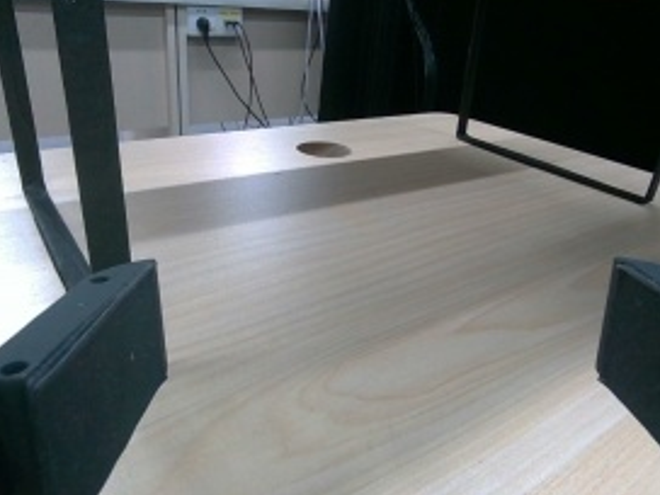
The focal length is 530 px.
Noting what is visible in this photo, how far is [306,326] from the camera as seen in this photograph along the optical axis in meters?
0.27

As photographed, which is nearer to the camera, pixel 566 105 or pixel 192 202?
pixel 192 202

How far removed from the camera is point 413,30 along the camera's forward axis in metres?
1.39

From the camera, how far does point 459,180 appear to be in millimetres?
502

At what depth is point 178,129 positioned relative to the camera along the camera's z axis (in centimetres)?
149.4

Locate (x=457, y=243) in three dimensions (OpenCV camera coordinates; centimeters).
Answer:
(9.0, -0.3, 37.1)

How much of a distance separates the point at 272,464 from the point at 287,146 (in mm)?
410

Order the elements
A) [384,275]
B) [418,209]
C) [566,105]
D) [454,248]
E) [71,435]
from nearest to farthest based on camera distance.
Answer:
[71,435]
[384,275]
[454,248]
[418,209]
[566,105]

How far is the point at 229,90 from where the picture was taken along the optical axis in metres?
1.55

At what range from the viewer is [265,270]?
313mm

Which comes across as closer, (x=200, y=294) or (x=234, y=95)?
(x=200, y=294)

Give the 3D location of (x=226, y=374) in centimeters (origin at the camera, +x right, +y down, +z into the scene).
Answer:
(-4.4, 5.5, 22.8)

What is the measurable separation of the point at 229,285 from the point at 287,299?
0.113 ft

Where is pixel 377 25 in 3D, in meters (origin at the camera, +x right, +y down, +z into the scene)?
(0.134, -0.626, 1.479)

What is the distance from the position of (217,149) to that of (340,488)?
407 millimetres

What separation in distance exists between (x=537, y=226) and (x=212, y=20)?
1.29 meters

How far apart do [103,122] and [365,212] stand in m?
0.26

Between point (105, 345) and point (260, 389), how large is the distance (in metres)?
0.15

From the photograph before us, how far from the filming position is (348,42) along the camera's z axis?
1662mm

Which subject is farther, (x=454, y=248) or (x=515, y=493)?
(x=454, y=248)

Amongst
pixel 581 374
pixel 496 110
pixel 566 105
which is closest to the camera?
pixel 581 374

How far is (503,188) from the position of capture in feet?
1.62

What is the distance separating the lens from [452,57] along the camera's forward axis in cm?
131.3
